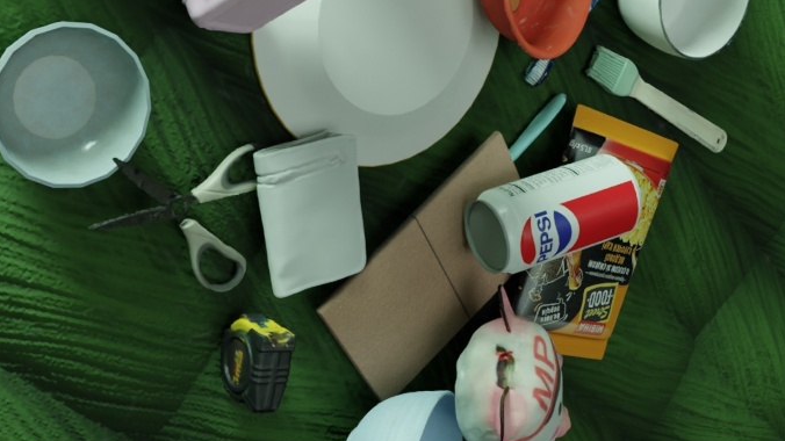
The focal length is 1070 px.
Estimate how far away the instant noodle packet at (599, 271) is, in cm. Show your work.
Edge pixels: (635, 125), (559, 351)
Physical size parallel to the image plane ≈ 21.8 cm
Size in pixels = √((635 - 559)² + (351 - 125)²) = 238 px
Depth = focal length · physical size / size in pixels = 1070 · 21.8 / 238 = 98.0 cm
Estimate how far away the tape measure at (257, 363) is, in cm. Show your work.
Edge pixels: (257, 313), (257, 412)
Physical size parallel to the image plane ≈ 7.5 cm
Size in pixels = 412 - 313 = 99 px
Depth = focal length · physical size / size in pixels = 1070 · 7.5 / 99 = 81.1 cm
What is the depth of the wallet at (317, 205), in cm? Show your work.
Edge pixels: (303, 138), (318, 286)
Physical size parallel to the image plane ≈ 11.2 cm
Size in pixels = √((318 - 303)² + (286 - 138)²) = 149 px
Depth = focal length · physical size / size in pixels = 1070 · 11.2 / 149 = 80.4 cm
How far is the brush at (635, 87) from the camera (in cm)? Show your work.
Edge pixels: (590, 59), (727, 138)
Physical size parallel to the image plane ≈ 14.7 cm
Size in pixels = √((727 - 590)² + (138 - 59)²) = 158 px
Depth = focal length · physical size / size in pixels = 1070 · 14.7 / 158 = 99.6 cm
